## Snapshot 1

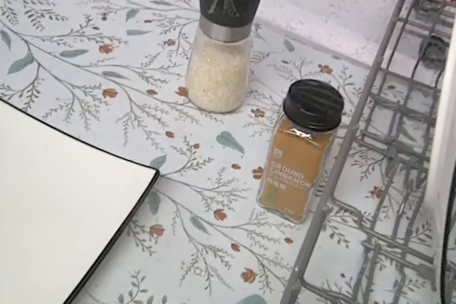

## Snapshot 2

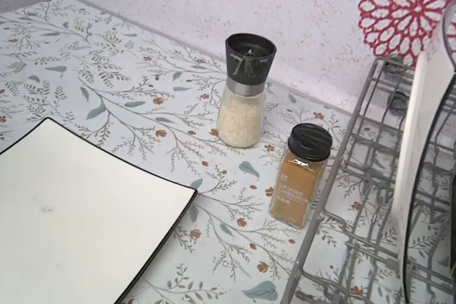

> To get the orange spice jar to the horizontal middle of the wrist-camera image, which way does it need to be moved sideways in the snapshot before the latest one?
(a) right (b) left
(b)
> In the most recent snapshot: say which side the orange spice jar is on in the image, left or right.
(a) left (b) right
(b)
